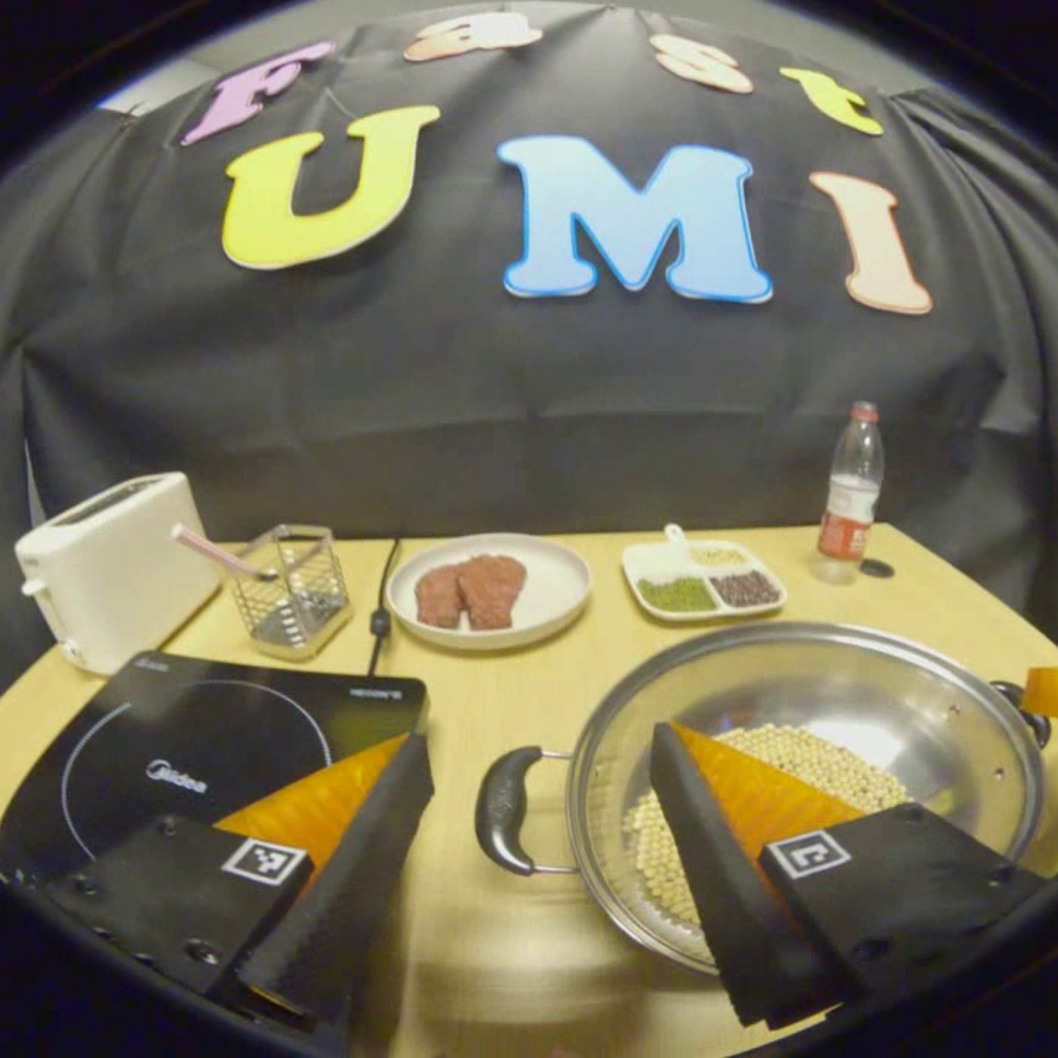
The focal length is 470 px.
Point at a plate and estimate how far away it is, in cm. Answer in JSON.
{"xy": [559, 585], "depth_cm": 52.9}
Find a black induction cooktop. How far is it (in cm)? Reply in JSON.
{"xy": [199, 732], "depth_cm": 23.8}
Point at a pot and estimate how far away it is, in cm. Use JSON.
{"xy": [845, 681], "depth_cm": 27.5}
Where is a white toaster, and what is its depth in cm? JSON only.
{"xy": [147, 578], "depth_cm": 39.5}
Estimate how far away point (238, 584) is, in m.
0.381
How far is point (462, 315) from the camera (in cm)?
55.8
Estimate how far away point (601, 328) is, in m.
0.561
